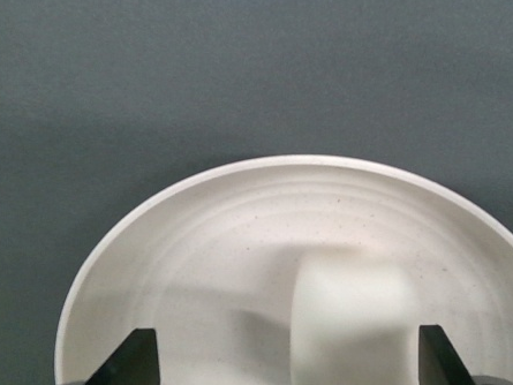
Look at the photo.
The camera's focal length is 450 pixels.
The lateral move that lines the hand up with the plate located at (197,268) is 3.7 centimetres to the left.
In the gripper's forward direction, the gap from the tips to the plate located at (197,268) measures 1.5 centimetres.
